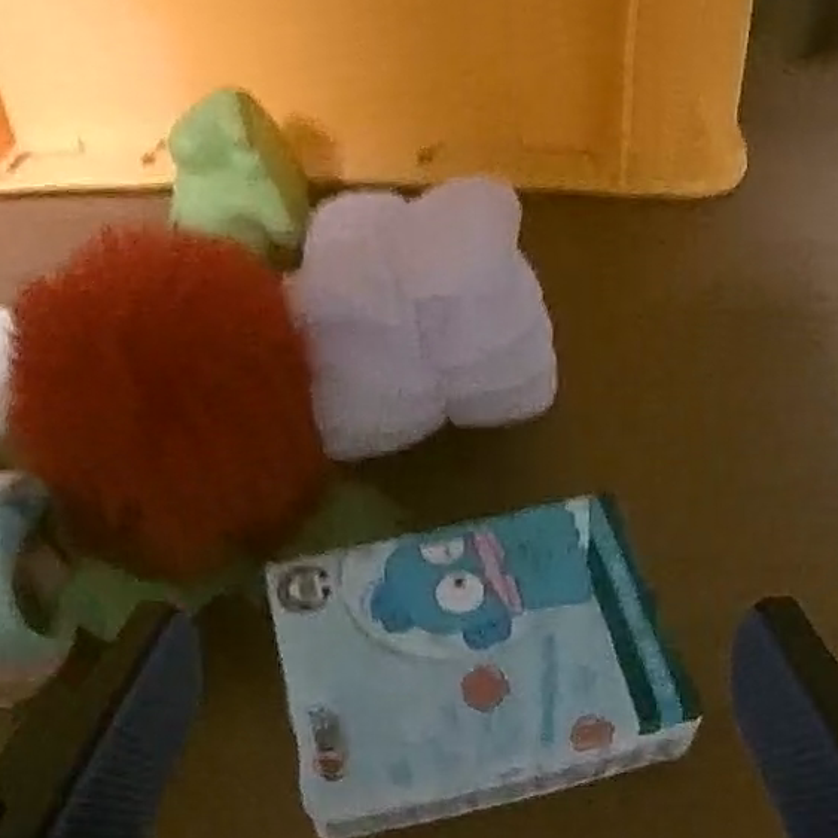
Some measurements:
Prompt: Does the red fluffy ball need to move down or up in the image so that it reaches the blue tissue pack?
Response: Down

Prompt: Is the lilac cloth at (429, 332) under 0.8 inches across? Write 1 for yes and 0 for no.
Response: 0

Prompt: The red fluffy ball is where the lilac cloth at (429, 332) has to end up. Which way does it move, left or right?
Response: Left

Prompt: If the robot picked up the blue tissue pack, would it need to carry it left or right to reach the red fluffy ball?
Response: Left

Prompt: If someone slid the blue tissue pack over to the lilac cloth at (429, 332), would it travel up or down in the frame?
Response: Up

